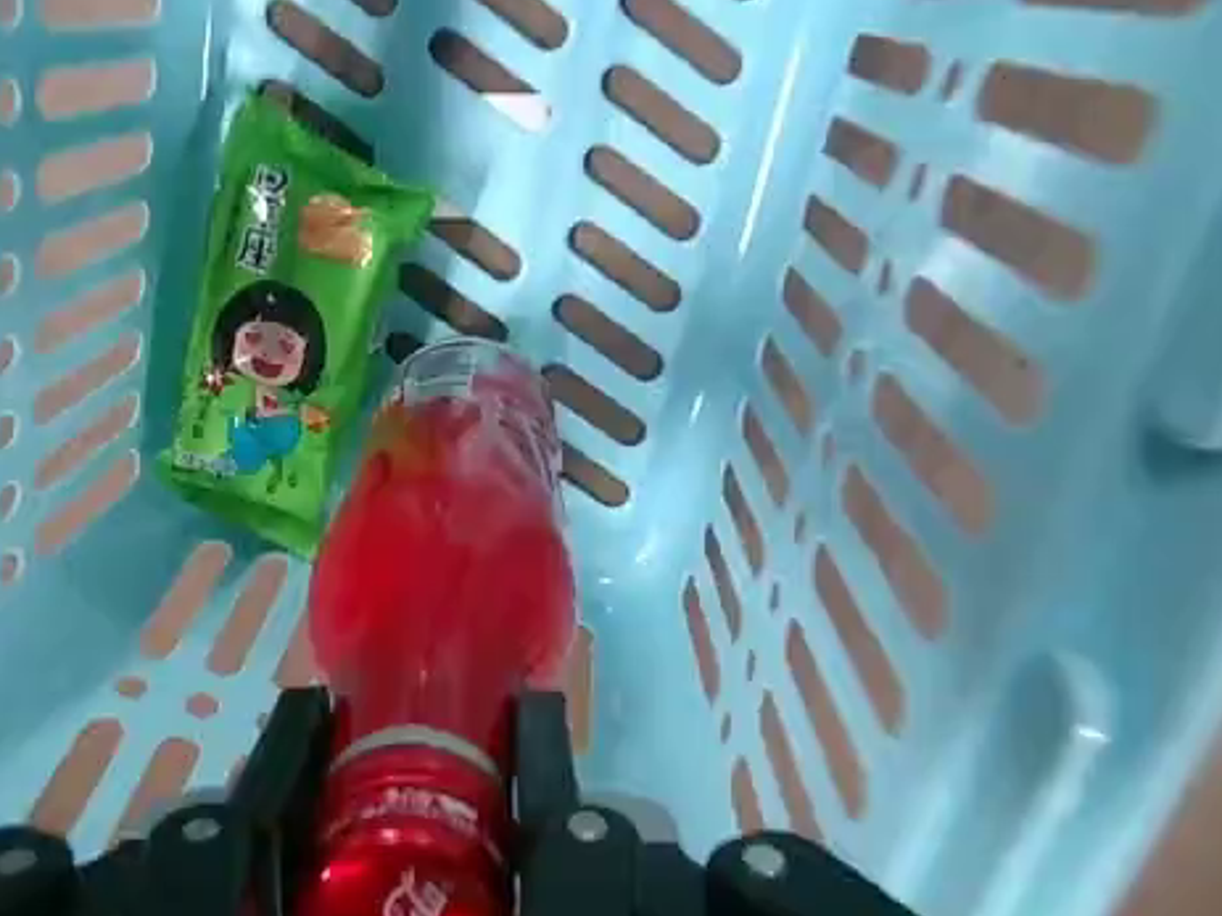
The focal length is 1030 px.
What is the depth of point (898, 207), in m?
0.208
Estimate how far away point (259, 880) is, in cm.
11.0
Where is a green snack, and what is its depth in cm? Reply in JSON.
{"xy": [310, 228], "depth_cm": 26.8}
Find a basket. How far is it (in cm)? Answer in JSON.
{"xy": [851, 96], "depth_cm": 24.8}
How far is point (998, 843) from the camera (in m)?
0.140
